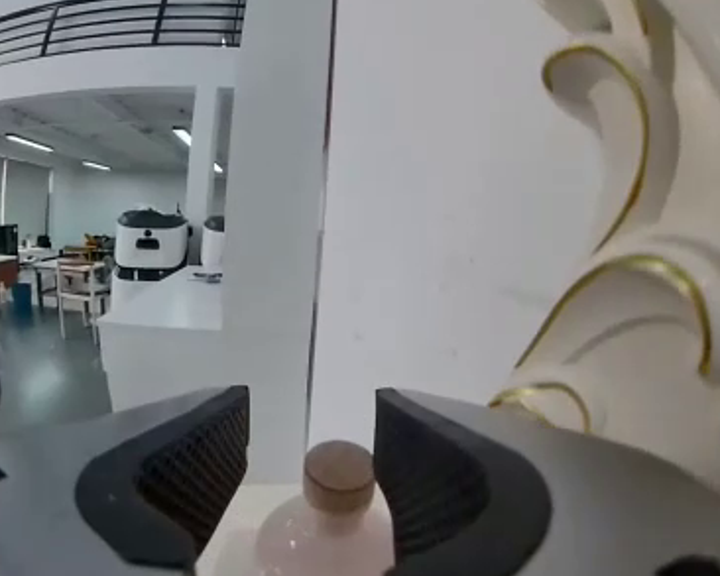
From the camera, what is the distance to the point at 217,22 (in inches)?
85.23

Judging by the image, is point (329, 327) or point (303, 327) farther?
point (303, 327)

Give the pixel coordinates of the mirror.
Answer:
[695,262]

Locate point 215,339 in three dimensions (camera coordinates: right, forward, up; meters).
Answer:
(-0.368, 0.711, -0.141)

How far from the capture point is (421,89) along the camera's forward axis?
0.812 feet

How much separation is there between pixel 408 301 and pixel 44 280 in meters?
4.01

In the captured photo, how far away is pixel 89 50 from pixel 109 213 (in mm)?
3934

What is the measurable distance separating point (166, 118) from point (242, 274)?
3.68m

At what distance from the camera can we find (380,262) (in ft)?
1.20

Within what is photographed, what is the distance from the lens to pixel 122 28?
1823mm

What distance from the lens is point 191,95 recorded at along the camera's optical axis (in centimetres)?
233.5

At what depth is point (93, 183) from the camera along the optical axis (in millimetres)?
4441

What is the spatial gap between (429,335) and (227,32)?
142.19 inches

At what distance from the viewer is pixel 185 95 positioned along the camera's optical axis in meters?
2.31

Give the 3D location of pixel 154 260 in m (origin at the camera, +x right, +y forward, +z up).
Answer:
(-1.433, 1.768, 0.164)

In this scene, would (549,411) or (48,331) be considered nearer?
(549,411)

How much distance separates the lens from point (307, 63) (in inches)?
24.35

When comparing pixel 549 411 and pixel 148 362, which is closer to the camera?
pixel 549 411
